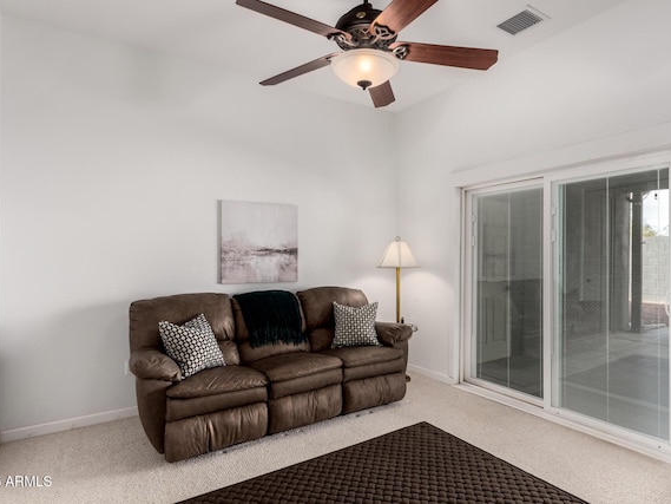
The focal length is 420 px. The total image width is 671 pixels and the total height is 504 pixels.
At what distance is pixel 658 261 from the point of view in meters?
2.83

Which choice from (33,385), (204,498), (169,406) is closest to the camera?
(204,498)

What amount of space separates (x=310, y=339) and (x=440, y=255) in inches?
66.2

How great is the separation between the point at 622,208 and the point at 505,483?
7.13 feet

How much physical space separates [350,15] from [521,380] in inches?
131

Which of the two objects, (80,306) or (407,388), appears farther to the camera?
(407,388)

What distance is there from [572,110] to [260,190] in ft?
9.30

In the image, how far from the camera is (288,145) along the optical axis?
442 centimetres

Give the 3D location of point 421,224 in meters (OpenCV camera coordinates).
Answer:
(0.99, -0.31, 4.80)

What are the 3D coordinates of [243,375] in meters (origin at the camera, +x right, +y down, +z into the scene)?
(-0.64, 0.87, 2.96)

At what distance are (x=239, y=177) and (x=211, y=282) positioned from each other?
1048 mm

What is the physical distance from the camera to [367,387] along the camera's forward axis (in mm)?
3514

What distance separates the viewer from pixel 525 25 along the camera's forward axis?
3.18 metres

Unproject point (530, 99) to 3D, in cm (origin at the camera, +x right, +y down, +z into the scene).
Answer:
(168, -131, 358)

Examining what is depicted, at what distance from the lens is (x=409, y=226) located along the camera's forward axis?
498 centimetres

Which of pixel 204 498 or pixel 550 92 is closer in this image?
pixel 204 498

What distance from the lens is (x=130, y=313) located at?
10.7 feet

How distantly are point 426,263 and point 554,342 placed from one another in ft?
5.26

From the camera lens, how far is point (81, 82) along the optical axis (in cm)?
341

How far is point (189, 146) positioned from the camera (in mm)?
3856

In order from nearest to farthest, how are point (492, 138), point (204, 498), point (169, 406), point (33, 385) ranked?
point (204, 498), point (169, 406), point (33, 385), point (492, 138)

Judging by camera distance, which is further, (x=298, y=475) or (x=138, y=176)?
(x=138, y=176)

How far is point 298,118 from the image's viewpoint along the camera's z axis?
448 centimetres
